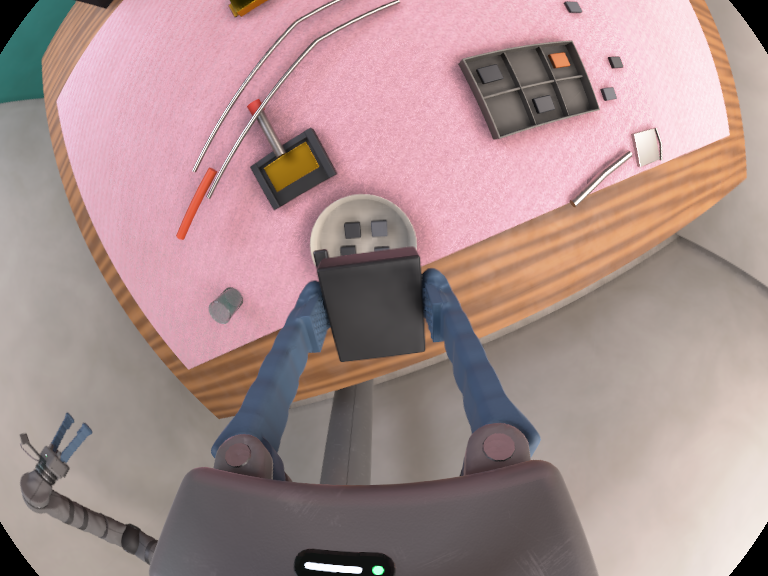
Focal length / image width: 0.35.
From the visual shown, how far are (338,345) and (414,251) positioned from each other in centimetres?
7.8

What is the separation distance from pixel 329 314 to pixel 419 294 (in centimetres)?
5.6

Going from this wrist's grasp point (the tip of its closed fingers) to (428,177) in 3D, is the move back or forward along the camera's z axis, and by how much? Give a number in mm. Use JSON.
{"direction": "forward", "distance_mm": 196}

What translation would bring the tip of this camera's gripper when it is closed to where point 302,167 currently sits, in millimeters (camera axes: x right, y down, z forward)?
(-111, -180, 176)

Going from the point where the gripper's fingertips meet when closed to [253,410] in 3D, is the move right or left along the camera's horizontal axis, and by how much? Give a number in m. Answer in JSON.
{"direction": "left", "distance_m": 0.041}

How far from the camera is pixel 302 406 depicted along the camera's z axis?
1.66 m

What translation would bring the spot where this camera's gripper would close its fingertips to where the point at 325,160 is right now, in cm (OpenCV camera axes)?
(-7.5, -18.5, 16.7)

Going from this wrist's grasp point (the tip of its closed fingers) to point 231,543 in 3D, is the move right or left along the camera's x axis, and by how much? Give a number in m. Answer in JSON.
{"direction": "left", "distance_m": 0.026}

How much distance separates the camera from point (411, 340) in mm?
175

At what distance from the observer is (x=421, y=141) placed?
349 mm

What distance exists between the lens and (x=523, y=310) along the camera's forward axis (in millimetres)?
489

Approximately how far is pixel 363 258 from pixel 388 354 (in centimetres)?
6.7

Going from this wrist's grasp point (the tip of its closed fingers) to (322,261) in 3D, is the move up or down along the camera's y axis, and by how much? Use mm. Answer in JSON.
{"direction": "up", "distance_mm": 23}

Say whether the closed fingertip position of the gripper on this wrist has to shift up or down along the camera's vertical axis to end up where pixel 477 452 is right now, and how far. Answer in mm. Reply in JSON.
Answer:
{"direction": "down", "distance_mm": 37}

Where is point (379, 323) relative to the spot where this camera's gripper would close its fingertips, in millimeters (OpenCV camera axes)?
(3, 15, -9)

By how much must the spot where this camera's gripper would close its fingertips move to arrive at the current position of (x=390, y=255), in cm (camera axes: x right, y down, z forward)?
(1.0, -2.5, -2.1)

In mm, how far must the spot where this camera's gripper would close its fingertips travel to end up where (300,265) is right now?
293

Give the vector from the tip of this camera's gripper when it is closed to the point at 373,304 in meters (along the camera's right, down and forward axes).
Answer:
(0.000, 0.003, -0.015)

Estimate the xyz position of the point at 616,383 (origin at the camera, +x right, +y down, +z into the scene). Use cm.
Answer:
(98.4, 40.4, 79.8)

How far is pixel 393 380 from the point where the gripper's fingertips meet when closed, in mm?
1449
